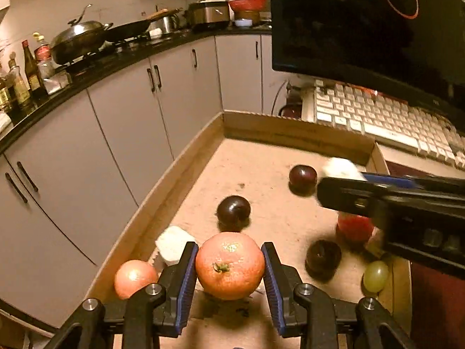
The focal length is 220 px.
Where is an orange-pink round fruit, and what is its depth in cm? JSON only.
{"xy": [229, 264], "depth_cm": 9.2}
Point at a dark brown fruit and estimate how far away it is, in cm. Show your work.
Location: (233, 211)
Edge pixels: (217, 208), (249, 216)
Apparent span = √((249 − 217)² + (216 − 208)²) = 33 px
True span ≈ 2.5 cm
Distance = focal length × true span / apparent span = 220 × 2.5 / 33 = 16.7 cm
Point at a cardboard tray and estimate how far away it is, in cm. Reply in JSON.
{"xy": [245, 155], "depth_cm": 24.7}
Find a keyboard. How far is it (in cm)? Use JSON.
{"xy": [396, 124], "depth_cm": 25.7}
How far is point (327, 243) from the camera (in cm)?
14.0
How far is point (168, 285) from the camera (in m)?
0.080
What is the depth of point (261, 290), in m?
0.138
